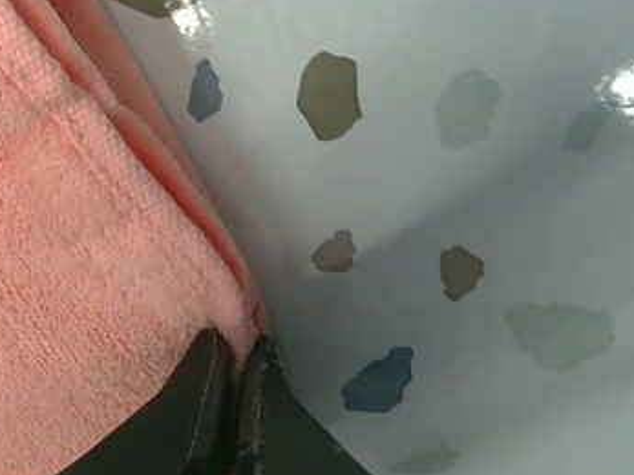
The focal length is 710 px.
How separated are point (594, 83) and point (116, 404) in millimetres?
110

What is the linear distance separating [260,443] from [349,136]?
6.5 centimetres

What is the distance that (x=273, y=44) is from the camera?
0.430ft

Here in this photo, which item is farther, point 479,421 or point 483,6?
point 479,421

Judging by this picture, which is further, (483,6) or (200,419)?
(483,6)

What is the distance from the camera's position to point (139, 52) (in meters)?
0.136

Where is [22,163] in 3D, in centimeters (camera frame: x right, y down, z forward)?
(-5.3, -1.3, 12.5)

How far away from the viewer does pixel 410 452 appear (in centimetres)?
15.5

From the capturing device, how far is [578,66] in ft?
0.405

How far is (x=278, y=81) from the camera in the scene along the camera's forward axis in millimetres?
133

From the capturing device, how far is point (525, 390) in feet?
0.478

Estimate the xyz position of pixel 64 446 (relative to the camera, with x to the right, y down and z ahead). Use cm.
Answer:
(-5.5, 4.5, 15.1)

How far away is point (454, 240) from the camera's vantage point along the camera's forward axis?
0.451 feet

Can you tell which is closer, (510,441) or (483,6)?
(483,6)

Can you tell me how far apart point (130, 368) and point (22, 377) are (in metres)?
0.024

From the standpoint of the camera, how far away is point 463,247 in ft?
0.452

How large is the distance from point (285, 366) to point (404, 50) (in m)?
0.070

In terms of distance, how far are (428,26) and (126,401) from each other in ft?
0.308

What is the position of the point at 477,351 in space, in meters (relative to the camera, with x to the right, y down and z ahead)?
(0.032, 0.023, 0.145)

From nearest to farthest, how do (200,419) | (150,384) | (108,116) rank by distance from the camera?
(200,419), (108,116), (150,384)

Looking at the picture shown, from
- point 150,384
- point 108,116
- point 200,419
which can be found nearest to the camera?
point 200,419

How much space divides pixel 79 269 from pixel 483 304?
78 millimetres

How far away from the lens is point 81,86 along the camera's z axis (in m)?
0.120
